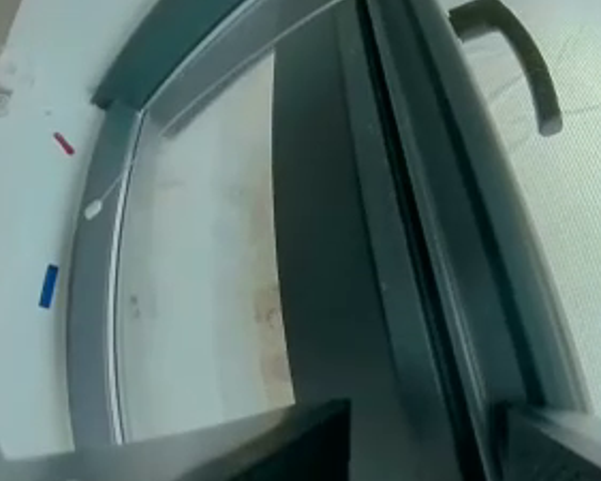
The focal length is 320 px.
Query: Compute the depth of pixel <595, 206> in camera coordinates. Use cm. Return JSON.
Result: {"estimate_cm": 12.2}
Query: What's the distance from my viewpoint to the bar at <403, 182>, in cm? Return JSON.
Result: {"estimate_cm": 11.4}
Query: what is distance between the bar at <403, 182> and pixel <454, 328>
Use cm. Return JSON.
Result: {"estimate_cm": 5.6}
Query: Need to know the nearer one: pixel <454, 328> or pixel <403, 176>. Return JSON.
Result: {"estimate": "pixel <454, 328>"}
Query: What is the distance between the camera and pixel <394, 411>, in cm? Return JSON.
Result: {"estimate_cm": 10.3}
